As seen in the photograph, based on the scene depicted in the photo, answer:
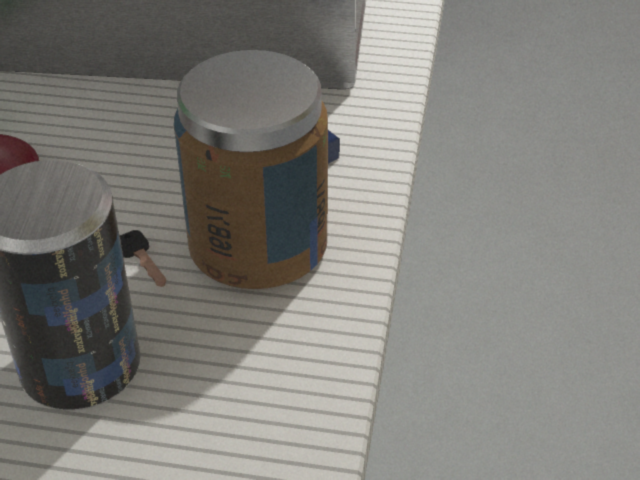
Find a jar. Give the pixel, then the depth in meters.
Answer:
(253,168), 0.560 meters

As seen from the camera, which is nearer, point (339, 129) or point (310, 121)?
point (310, 121)

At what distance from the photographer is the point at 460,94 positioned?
6.702ft

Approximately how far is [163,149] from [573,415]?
0.931m

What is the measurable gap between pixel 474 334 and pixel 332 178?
931 mm

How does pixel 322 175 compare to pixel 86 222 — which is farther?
pixel 322 175

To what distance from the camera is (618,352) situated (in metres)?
1.563

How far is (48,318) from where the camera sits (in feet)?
1.676

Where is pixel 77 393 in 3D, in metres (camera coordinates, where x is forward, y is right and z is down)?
(0.550, -0.125, 0.079)

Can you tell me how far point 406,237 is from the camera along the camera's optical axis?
5.732 ft

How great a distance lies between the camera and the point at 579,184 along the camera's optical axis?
72.62 inches

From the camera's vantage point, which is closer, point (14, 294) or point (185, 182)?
point (14, 294)

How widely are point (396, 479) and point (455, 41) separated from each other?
1.075m

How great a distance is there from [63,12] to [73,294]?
0.306m

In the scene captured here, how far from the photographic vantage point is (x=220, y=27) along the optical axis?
2.421 ft

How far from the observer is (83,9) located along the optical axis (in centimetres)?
73.7

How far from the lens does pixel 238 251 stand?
1.973ft

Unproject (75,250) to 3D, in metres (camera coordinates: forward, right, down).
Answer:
(0.489, -0.112, 0.005)
